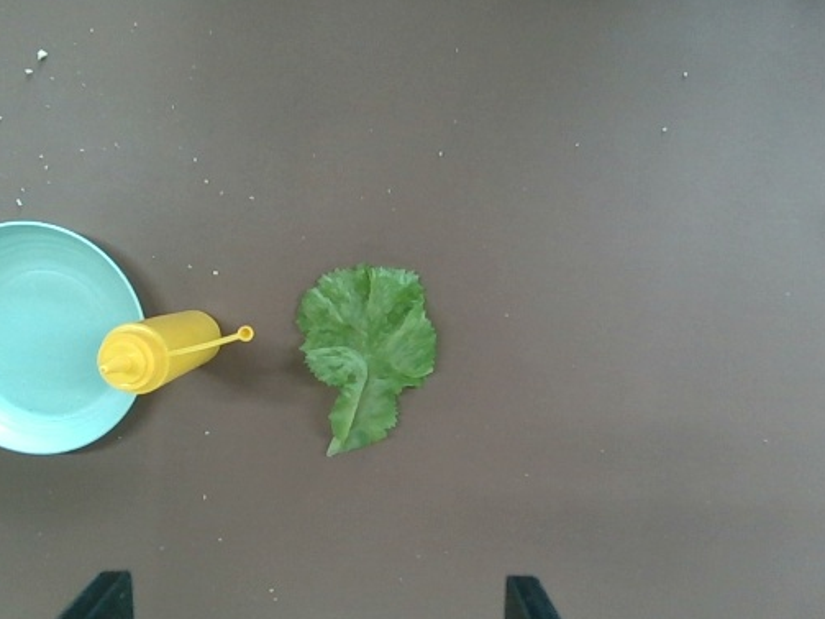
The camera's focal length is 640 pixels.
If the green lettuce leaf located at <364, 324> drifted to the right in the image and the yellow squeeze bottle located at <153, 352> didn't move, would the two get closer horizontally? no
Cutting a strip off one side of this photo to lose the yellow squeeze bottle located at <153, 352> but keep the green lettuce leaf located at <364, 324>, which side should I cut, right or left? left
